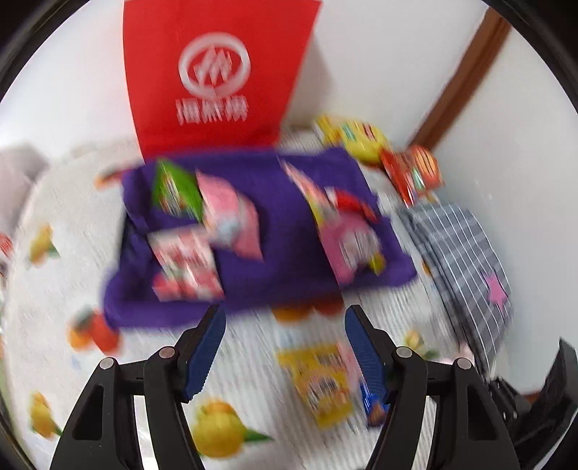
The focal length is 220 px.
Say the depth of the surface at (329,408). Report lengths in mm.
178mm.
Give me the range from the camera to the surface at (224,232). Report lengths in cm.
20.0cm.
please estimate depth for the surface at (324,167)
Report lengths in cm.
33.1cm.
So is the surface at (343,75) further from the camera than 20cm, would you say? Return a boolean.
True
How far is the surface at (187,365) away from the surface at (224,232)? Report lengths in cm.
14.7cm.
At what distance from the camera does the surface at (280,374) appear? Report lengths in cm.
19.0cm.
